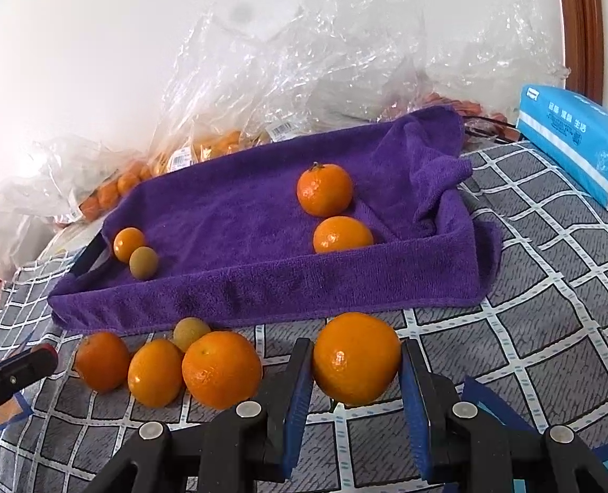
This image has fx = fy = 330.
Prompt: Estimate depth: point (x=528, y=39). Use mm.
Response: 279

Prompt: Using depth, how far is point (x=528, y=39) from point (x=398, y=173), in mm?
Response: 280

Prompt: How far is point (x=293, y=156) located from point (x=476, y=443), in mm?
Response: 317

